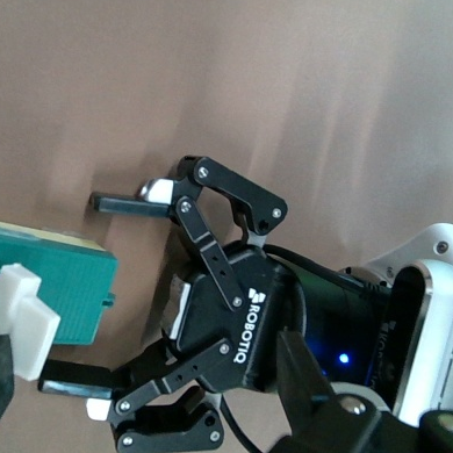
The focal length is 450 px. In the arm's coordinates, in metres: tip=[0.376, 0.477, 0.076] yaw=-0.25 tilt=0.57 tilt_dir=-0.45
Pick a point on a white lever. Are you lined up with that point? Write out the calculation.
White lever: pixel (23, 321)
Going straight down, the gripper lands at: (91, 286)
Error right in the picture ≈ -0.040 m
Error up in the picture ≈ 0.016 m (as if seen from straight overhead; perspective puts the point's pixel below the landing spot)
Picture right, in the arm's axes = (cos(yaw), sin(yaw)) = (cos(-0.25), sin(-0.25)) = (0.969, -0.247)
Picture up, in the arm's axes = (-sin(yaw), cos(yaw)) = (0.247, 0.969)
Move = error right × picture right + error up × picture up = -0.040 × (0.969, -0.247) + 0.016 × (0.247, 0.969) = (-0.035, 0.025) m
Goal = tip + move = (0.376, 0.477) + (-0.035, 0.025) = (0.341, 0.502) m
Distance to move = √((-0.035)² + 0.025²) = 0.043 m
Lined up (within 0.02 m)? 0.043 ≥ 0.02, so no
